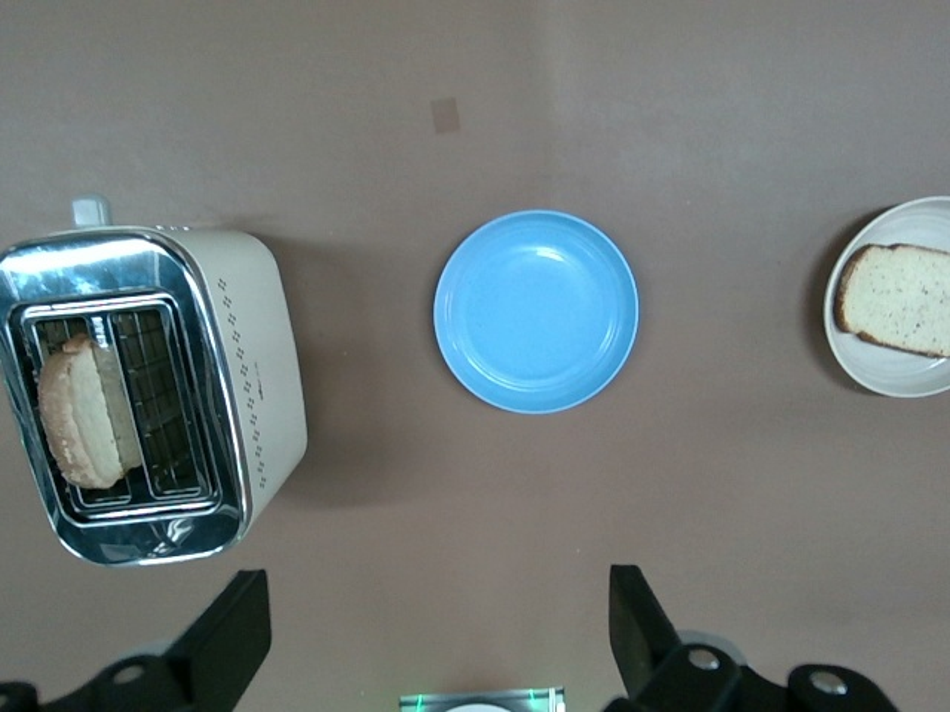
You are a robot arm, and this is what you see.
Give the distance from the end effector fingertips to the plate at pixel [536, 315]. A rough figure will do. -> ~43 cm
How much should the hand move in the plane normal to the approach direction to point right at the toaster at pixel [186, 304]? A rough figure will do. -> Left: 19 cm, up: 8 cm
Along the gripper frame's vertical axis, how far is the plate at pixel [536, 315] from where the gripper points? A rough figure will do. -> Up: 7 cm
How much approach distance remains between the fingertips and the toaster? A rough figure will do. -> ~23 cm
